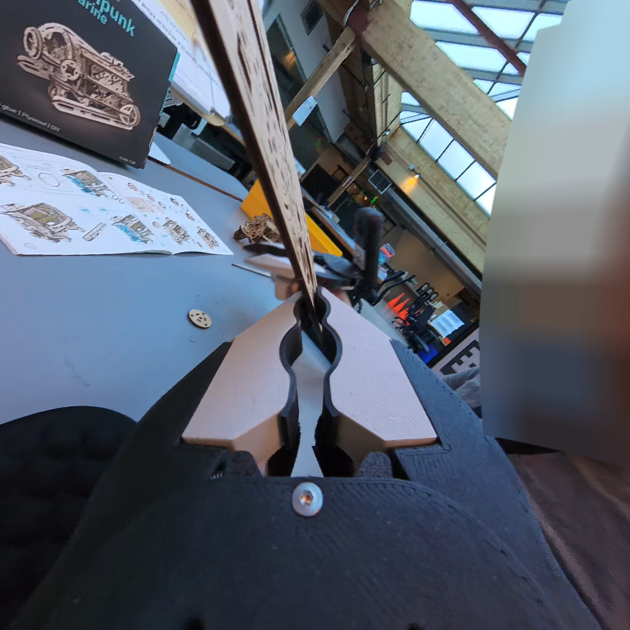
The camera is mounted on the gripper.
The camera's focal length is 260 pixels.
For pixel <447, 354> and pixel <373, 409>, which is farther from the camera? pixel <447, 354>
distance camera pixel <81, 435>
Report lengths in cm. Leave out the unit. 13.4
Of the two, pixel <104, 543> and pixel <56, 428>, which is closest to the camera? pixel <104, 543>
Along the viewing direction, how far away is pixel <373, 532>? Report lengths in cm. Leave out the unit. 4.6
Give an estimate of the distance between pixel <373, 532> and pixel <245, 459>. Report lengths in cm. Leave out the unit. 3.0
Could you estimate how far pixel <245, 459> is from the camera? Report lengths in cm. Leave out the unit. 6.0
Find the distance between pixel <373, 409> and pixel <81, 435>. Report lengths in cm. Leave out the unit. 15.3
